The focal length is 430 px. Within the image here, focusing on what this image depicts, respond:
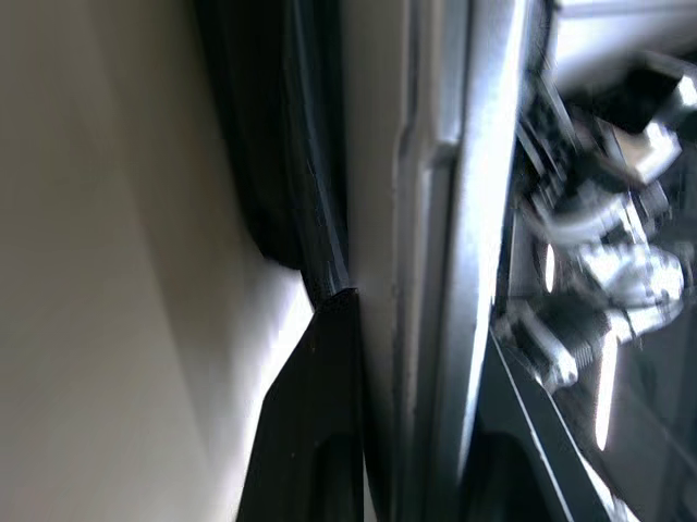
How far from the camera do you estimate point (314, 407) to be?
62 mm

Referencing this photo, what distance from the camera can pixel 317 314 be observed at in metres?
0.079

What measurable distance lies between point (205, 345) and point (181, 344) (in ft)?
0.046

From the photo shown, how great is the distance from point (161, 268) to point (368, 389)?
80mm

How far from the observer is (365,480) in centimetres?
7.1

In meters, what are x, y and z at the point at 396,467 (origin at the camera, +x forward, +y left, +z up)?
(0.062, -0.007, -0.030)

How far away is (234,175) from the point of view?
0.531 feet

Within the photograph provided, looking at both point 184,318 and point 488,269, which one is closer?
point 488,269

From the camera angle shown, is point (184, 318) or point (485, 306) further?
point (184, 318)

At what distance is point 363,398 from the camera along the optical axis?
0.071m

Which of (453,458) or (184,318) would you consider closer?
(453,458)

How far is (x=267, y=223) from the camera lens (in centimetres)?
17.0

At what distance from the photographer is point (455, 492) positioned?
0.199 feet

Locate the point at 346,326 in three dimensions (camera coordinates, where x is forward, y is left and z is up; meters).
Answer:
(0.073, 0.000, -0.011)

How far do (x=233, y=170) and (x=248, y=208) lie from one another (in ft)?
0.061

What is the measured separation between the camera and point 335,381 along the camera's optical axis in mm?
64

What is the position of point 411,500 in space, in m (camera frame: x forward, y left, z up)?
(0.062, -0.009, -0.035)

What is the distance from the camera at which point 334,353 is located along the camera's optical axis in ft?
0.224

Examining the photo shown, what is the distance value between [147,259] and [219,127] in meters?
0.056
